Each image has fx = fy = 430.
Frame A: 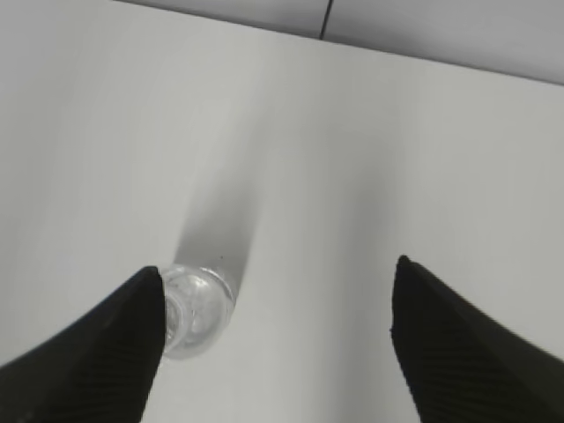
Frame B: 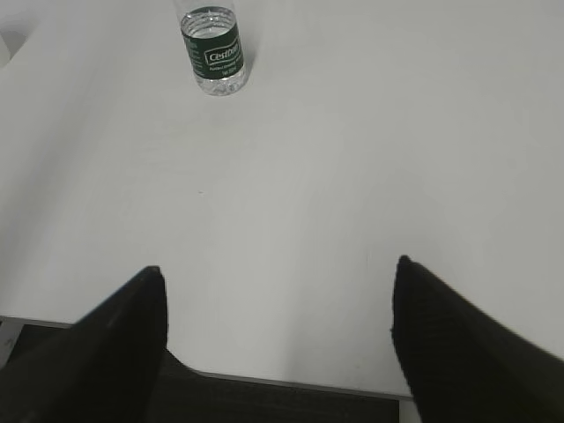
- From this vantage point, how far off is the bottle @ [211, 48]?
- 44.4 centimeters
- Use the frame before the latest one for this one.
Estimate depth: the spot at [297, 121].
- 40.7 centimeters
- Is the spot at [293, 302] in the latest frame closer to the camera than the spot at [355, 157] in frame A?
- Yes
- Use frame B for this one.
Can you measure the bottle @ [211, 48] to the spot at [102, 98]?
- 15.5 centimeters
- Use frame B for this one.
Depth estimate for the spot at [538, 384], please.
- 6.5 centimeters
